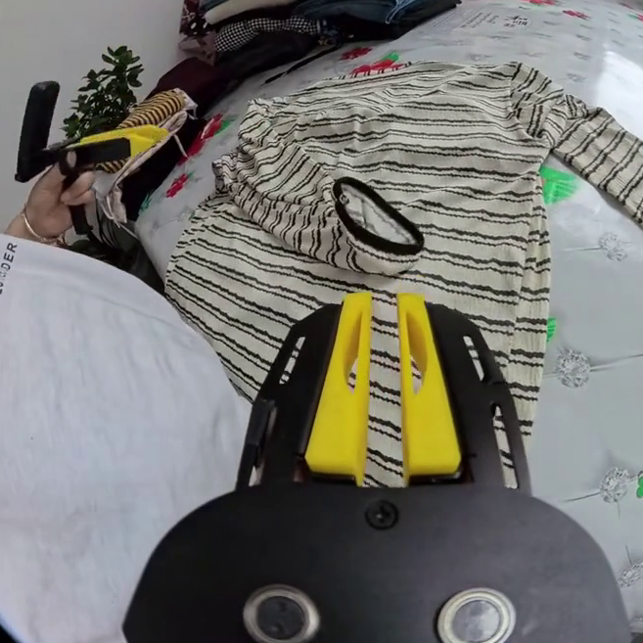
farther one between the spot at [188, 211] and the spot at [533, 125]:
spot at [188, 211]
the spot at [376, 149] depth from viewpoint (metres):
0.384
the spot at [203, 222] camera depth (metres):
0.579
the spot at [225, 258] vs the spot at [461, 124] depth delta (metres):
0.162
